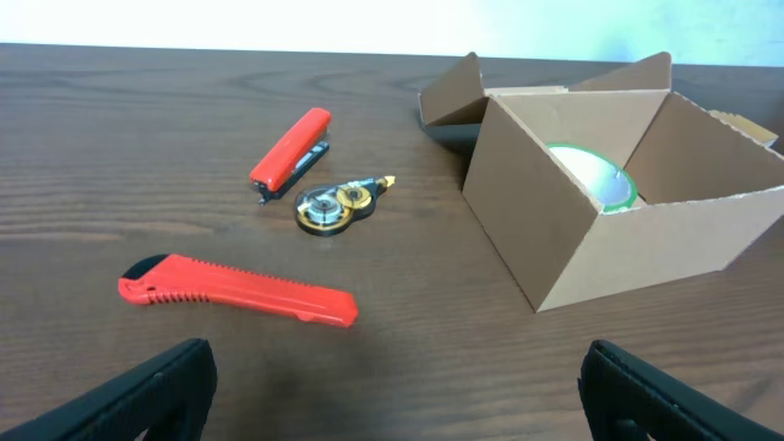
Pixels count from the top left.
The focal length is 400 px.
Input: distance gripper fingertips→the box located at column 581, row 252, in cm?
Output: Close to 18.3 cm.
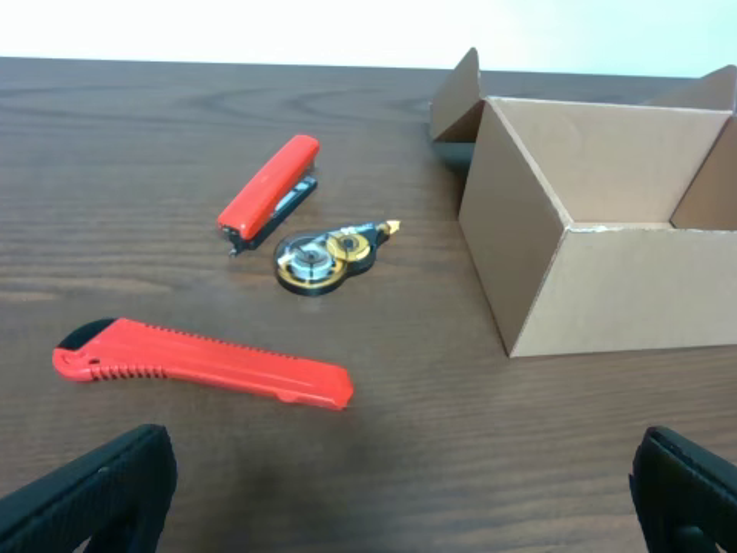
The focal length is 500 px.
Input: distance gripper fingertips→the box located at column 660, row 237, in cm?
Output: Close to 19.7 cm.
